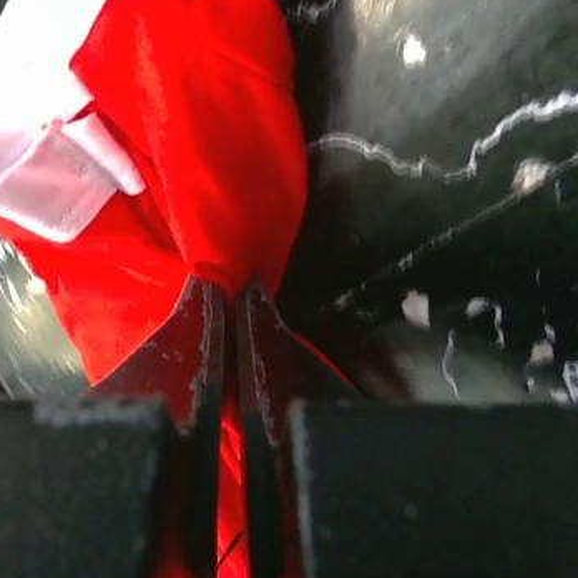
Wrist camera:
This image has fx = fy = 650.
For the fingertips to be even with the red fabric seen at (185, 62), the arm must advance 1.1 cm.
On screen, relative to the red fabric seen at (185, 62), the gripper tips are lower.
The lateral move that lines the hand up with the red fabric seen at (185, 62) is 0.8 cm left.
